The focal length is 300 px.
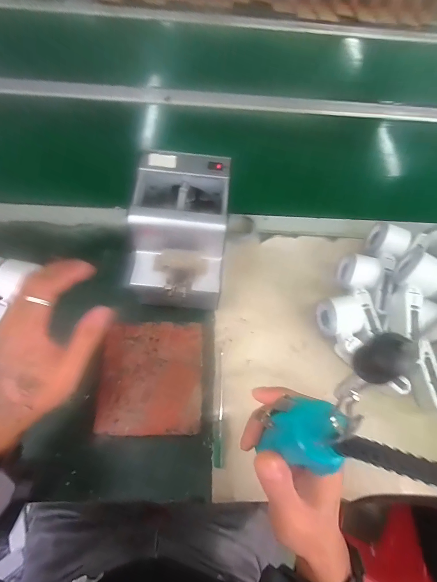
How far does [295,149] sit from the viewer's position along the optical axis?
600mm

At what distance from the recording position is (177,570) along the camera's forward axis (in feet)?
1.619

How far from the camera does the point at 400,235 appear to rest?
483 millimetres

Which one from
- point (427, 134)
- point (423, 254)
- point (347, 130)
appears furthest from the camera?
point (427, 134)

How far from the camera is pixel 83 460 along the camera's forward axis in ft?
1.255

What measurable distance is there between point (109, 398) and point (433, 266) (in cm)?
46.8

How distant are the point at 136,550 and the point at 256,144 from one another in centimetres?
72.4

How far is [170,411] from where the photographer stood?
373mm

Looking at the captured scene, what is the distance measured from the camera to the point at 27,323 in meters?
0.266

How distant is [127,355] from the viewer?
15.58 inches

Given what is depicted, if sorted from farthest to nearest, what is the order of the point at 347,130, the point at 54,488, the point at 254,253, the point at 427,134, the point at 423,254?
1. the point at 427,134
2. the point at 347,130
3. the point at 254,253
4. the point at 423,254
5. the point at 54,488

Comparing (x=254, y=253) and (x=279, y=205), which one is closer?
(x=254, y=253)

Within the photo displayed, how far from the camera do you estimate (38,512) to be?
0.487 metres

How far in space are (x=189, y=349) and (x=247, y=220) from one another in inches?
10.01

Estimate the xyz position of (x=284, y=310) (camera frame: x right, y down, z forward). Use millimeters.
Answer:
(108, 32, 486)

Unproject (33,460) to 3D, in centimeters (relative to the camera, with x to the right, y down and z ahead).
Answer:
(-22.7, 20.8, 36.4)

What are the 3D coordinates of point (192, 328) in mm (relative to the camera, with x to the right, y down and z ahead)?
(-37, 53, 419)

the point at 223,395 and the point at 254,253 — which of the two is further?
the point at 254,253

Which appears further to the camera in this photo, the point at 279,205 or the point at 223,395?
the point at 279,205

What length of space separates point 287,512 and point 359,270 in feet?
1.149

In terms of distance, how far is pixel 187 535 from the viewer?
46.4cm

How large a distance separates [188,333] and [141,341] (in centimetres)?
6.5

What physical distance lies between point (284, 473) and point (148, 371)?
228mm
